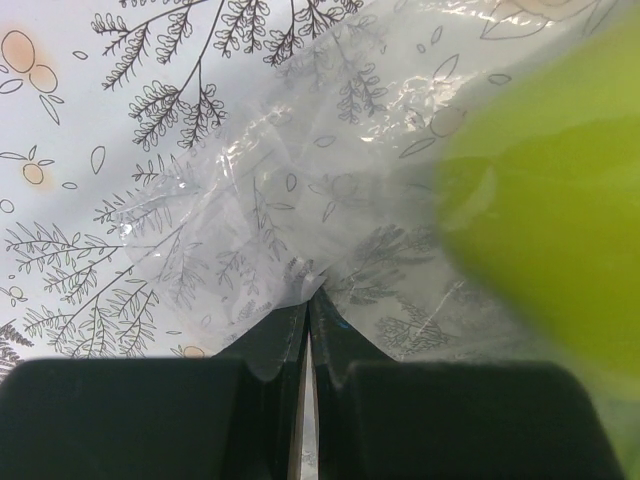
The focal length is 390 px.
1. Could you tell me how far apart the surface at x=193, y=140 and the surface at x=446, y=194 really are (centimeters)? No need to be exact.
9
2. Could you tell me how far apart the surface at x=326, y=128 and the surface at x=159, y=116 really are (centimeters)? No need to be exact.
6
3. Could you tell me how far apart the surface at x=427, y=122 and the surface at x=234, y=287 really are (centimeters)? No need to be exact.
9
